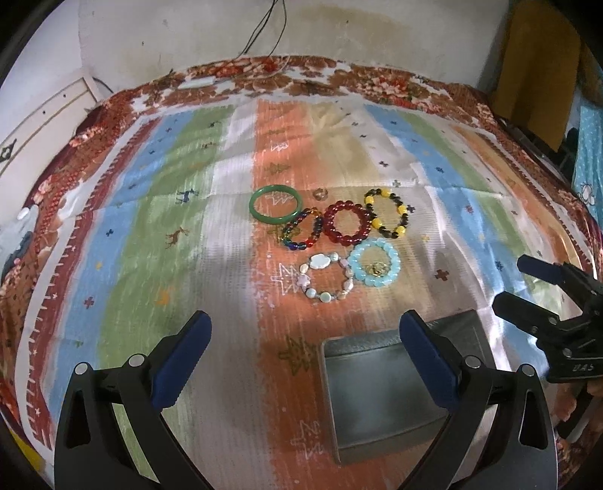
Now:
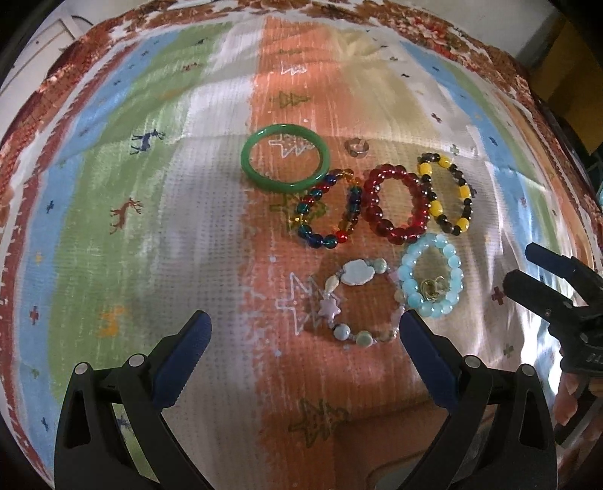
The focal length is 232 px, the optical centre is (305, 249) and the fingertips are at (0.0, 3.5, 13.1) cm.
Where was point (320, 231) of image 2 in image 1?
[296, 241]
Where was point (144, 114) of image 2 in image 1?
[182, 178]
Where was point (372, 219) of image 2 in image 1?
[329, 233]
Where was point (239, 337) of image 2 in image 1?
[249, 294]
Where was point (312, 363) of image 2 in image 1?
[294, 311]
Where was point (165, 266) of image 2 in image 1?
[205, 263]
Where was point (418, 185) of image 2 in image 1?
[362, 211]
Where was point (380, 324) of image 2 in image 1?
[336, 289]
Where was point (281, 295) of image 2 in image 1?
[274, 274]
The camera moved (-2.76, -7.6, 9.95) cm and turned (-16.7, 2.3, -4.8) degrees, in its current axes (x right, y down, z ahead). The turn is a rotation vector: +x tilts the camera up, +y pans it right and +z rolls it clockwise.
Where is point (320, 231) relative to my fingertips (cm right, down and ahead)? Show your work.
Same point in image 1: (296, 241)
Lens distortion: small
Corrected for the turn = (296, 241) rotated by (16.7, -2.3, 4.8) degrees = (290, 169)
Parallax in y = 169 - 231 = -62 px
Pixels from centre = 169 - 249 = -80 px
Depth = (focal length * move down - pixels from centre * move ahead) / parallax = (232 * (-7.6) - (-80) * 9.95) / (-62) = (-1763.2 - (-796)) / (-62) = -967.2 / (-62) = 15.6 cm
Right of the camera = (x - centre x) * depth / focal length = (320 - 305) * 15.6 / 232 = 1.0 cm
Down from the camera = (y - centre y) * depth / focal length = (231 - 249) * 15.6 / 232 = -1.2 cm
Offset = (right, down, depth) - fingertips = (1.0, -1.2, 15.6) - (0.0, 3.5, 13.1) = (1.0, -4.7, 2.5) cm
Between the fingers? no
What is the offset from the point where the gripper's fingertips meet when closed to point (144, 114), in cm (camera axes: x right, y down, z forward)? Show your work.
Same point in image 1: (182, 178)
Lens distortion: too large to triangulate
Depth ≈ 17.5 cm
Right of the camera ≈ -17.5 cm
Down from the camera ≈ -14.7 cm
Offset = (right, down, depth) - fingertips = (-17.5, -14.7, 17.5) - (0.0, 3.5, 13.1) = (-17.5, -18.2, 4.4) cm
Between the fingers? no
